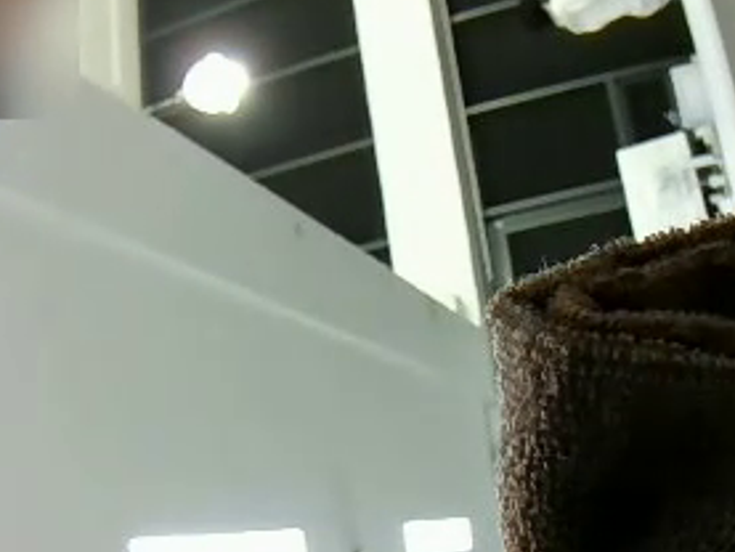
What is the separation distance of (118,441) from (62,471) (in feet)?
0.876

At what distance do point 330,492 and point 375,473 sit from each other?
48.2 cm

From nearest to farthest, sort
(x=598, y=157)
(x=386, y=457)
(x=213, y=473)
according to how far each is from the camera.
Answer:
(x=213, y=473), (x=386, y=457), (x=598, y=157)

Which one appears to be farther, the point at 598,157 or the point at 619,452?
the point at 598,157

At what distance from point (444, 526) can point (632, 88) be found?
3500 millimetres

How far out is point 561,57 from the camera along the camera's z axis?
263.44 inches

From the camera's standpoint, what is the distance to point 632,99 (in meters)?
6.605

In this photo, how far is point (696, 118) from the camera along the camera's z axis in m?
5.308

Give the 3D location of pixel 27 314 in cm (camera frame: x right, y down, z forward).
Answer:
(-89.7, 8.4, 245.9)

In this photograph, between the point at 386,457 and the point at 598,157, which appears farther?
the point at 598,157

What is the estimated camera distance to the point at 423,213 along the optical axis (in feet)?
21.053

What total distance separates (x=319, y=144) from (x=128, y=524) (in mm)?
4291

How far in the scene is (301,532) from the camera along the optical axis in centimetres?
344.3

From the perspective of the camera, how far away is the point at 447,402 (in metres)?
5.433

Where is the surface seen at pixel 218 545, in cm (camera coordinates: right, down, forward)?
(-47.6, 84.2, 295.5)

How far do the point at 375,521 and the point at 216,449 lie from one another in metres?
1.195

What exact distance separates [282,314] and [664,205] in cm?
259.9

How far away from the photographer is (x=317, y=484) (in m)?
3.677

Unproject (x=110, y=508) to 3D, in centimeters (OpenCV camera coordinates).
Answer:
(-71.1, 62.1, 253.9)

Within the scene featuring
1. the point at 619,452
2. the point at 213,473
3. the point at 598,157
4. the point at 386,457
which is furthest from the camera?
the point at 598,157

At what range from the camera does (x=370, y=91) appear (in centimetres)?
653.6

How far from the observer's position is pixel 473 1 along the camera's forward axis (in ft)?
22.267
